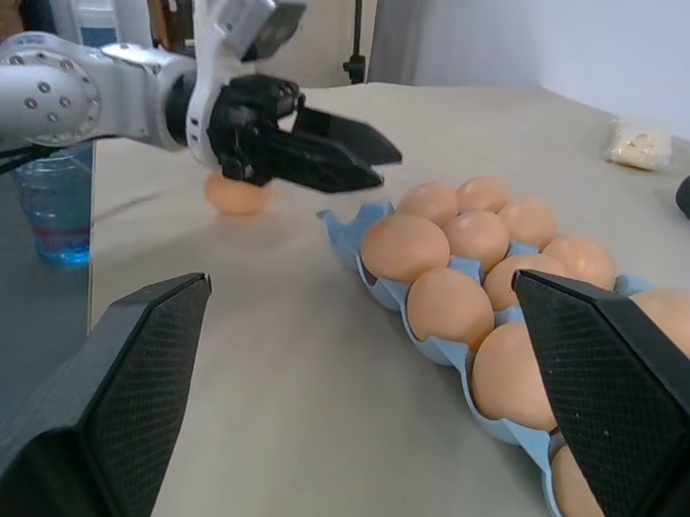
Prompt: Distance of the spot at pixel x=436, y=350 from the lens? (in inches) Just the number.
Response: 8.1

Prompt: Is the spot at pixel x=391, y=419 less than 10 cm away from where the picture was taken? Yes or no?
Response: No.

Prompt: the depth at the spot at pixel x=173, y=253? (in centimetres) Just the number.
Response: 29.2

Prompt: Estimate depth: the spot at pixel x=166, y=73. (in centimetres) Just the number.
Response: 26.6

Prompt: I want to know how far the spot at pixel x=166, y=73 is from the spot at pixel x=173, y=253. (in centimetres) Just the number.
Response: 11.2

